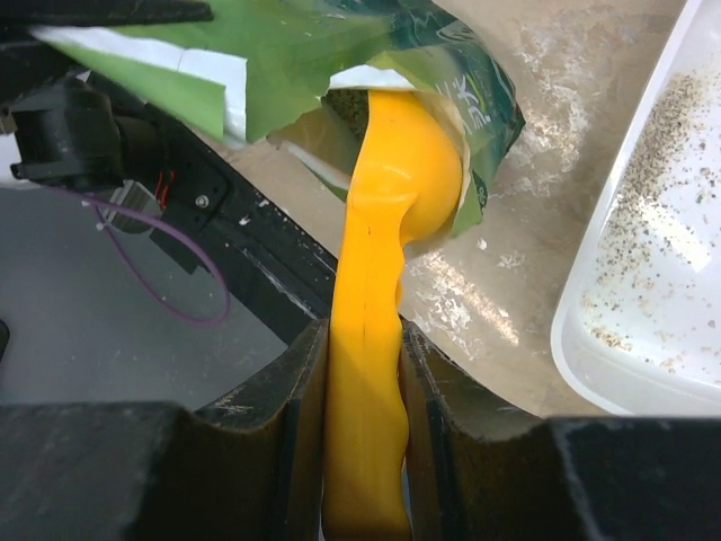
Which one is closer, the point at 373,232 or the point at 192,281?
the point at 373,232

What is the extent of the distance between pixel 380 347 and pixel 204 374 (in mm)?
457

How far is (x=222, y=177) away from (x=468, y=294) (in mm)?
279

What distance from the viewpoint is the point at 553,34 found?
14.48 inches

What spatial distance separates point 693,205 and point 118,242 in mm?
584

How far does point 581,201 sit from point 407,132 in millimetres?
272

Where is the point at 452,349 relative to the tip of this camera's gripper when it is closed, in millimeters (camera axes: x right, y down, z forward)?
(86, 56, 301)

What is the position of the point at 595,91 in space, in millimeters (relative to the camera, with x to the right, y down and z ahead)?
(190, -156, 369)

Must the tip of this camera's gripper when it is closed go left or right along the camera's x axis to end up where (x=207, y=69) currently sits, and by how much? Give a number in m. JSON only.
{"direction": "left", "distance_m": 0.052}

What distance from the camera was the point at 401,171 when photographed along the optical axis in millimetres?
173

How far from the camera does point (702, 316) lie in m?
0.383

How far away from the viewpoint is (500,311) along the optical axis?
430 mm

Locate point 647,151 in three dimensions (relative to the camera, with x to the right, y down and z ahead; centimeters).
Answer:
(23.2, -10.5, 36.6)

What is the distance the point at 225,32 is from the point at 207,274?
35.9 centimetres

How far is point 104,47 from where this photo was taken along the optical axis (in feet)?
0.469

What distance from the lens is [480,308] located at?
1.424 ft

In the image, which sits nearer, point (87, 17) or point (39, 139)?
point (87, 17)

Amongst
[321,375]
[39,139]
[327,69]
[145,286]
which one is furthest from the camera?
[145,286]

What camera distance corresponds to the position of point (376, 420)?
0.363ft

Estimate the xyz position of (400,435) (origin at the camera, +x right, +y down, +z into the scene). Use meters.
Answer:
(0.008, 0.039, 0.109)

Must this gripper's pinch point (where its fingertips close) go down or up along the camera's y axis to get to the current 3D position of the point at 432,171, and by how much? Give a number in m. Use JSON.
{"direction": "up", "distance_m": 0.060}

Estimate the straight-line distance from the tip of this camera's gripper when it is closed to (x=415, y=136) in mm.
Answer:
83

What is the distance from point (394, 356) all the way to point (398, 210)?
0.065 m

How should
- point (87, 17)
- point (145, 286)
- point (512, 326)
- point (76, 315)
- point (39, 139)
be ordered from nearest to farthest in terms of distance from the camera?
point (87, 17) → point (39, 139) → point (512, 326) → point (145, 286) → point (76, 315)

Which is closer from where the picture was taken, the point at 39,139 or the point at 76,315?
the point at 39,139

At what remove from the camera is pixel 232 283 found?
0.489m

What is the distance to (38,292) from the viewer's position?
22.19 inches
